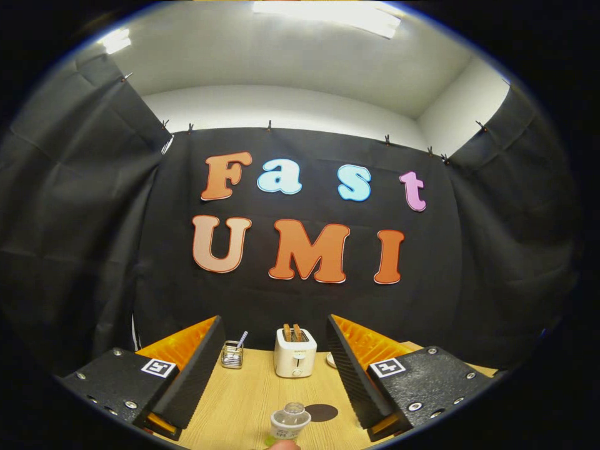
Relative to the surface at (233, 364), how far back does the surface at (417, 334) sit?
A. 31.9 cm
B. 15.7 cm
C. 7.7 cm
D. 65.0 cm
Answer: A
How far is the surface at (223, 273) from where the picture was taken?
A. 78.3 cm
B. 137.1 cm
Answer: A
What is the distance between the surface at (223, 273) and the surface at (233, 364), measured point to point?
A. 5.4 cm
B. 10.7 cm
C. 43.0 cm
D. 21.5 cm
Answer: C
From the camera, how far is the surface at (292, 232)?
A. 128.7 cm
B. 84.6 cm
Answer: B
